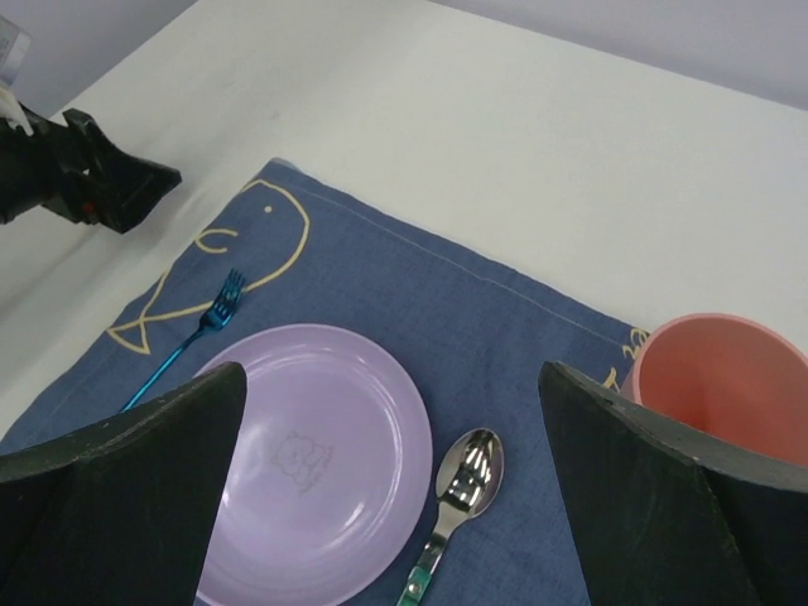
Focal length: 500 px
(1) Please say if the pink cup is on the left or right of the tool. Answer in a sentence.
Solution: Horizontally, the pink cup is offset from the gripper to the right.
(2) Which of the two, the plate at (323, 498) or the spoon, is closer to the fingers of the gripper? Answer in a sentence.
Solution: Measured against the plate and the spoon, the gripper tips sit closer to the spoon.
(3) How far to go forward till I'm level with the fork? Answer in a sentence.
Solution: The forward distance from the fingertips along the tool axis to the fork is 0.194 metres.
(4) In the left-right direction, how far is the fork from the fingers? Answer in a sentence.
Solution: The side-to-side move that centers the gripper on the fork is 0.153 metres to the left.
